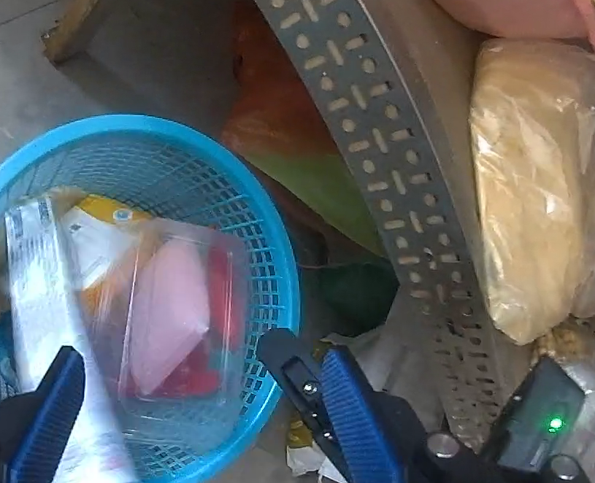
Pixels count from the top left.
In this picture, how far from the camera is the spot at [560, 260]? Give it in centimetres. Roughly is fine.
24 cm
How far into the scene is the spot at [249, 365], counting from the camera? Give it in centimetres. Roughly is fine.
35 cm
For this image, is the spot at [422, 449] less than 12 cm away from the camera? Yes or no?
Yes
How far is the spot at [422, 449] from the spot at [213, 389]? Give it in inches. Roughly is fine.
11 in
